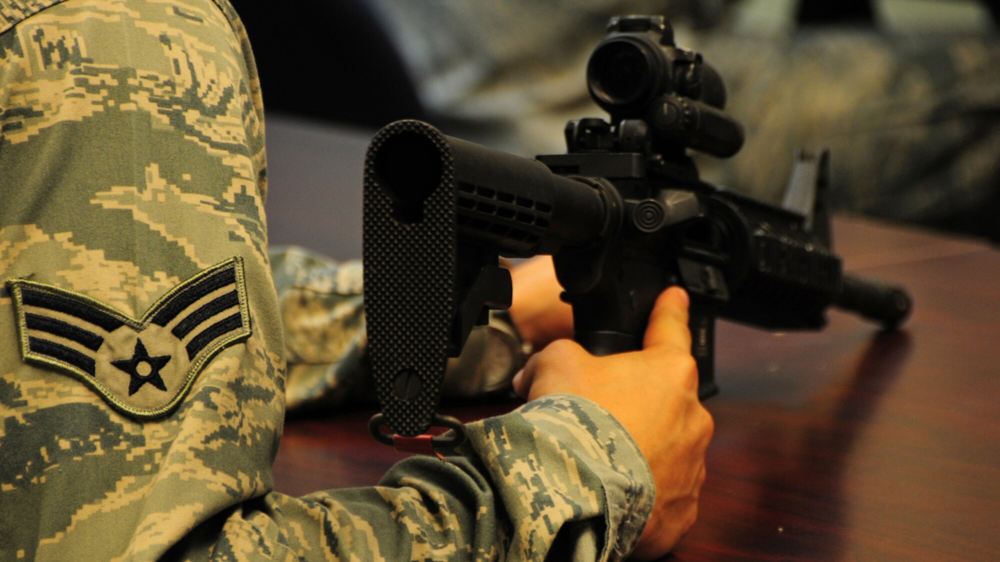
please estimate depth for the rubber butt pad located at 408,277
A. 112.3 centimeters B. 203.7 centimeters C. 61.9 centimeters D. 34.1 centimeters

C

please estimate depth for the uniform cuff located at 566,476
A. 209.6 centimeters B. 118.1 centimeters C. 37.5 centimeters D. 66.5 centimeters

D

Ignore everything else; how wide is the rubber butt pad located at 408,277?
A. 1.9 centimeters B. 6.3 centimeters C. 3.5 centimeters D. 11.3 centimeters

C

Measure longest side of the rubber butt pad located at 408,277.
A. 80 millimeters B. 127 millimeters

B

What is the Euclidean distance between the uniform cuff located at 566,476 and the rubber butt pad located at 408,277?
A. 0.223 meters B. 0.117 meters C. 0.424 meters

B

